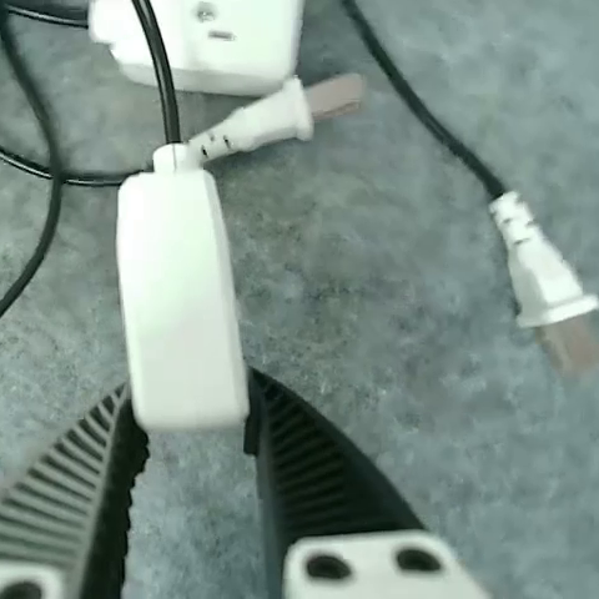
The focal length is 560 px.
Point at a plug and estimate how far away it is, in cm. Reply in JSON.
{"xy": [554, 302], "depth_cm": 14.9}
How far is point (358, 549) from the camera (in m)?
0.08
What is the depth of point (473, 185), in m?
0.17
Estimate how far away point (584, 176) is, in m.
0.17
